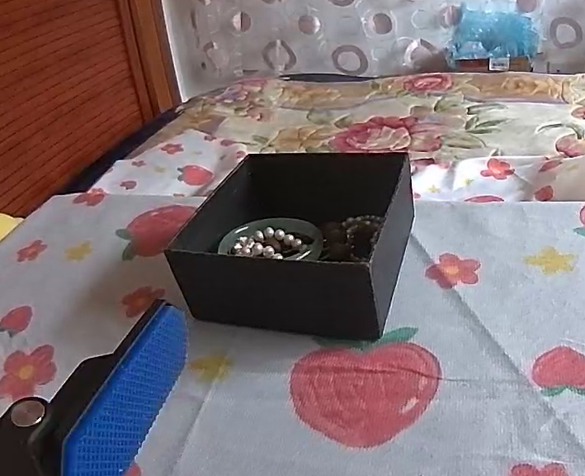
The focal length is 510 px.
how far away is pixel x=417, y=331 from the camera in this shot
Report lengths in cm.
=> approximately 28.5 centimetres
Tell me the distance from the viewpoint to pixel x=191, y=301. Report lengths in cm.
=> approximately 32.2 centimetres
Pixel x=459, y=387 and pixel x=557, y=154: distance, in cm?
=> approximately 88.4 centimetres
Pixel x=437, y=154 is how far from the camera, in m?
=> approximately 1.050 metres
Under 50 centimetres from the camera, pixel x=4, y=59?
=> no
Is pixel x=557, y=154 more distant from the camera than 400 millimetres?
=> yes
